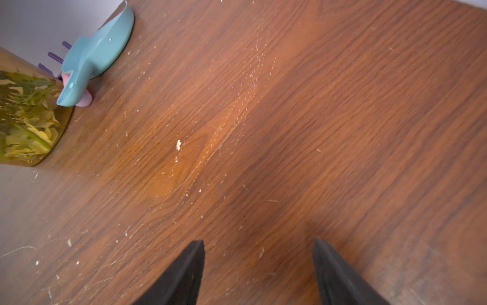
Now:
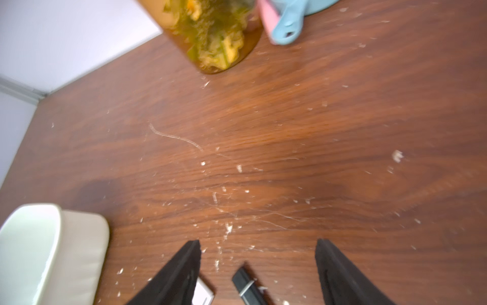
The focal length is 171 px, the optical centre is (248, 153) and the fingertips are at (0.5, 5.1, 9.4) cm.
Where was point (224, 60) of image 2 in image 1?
[43, 143]
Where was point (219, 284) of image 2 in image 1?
out of view
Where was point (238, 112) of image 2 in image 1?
[64, 186]
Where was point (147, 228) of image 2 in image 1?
out of view
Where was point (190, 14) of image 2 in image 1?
out of view
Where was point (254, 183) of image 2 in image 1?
[82, 249]
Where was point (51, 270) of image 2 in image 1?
out of view
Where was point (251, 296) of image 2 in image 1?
out of view
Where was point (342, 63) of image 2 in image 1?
[133, 93]
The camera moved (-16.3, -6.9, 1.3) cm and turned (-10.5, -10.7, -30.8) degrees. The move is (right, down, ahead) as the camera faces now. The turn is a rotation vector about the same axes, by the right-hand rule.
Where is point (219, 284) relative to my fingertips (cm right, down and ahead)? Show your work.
Same point in image 1: out of view, so can't triangulate
Estimated depth: about 18.6 cm
Right of the camera: about -3.2 cm
Down from the camera: about 13.4 cm
From the fingertips = (right, down, depth) - fingertips = (-3.2, 13.4, 18.6) - (0.5, 5.1, 9.4) = (-3.7, 8.3, 9.2) cm
Between the fingers? no
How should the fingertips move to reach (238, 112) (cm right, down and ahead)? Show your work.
Same point in image 1: (64, 186)
Lens distortion: small
With the camera's turn undone = (64, 186) rotated by (10.5, 10.7, 30.8) degrees = (132, 75)
Parallax in x = 132 - 238 = -106 px
Pixels from centre = 132 - 248 = -116 px
Depth = (focal length * move right - pixels from centre * move ahead) / parallax = (171 * (-16.3) - (-116) * 1.3) / (-106) = (-2787.3 - (-150.8)) / (-106) = -2636.5 / (-106) = 24.9 cm
Right of the camera: about -1.5 cm
Down from the camera: about -5.5 cm
From the fingertips = (right, down, depth) - fingertips = (-1.5, -5.5, 24.9) - (0.5, 5.1, 9.4) = (-2.0, -10.6, 15.5) cm
Between the fingers? no
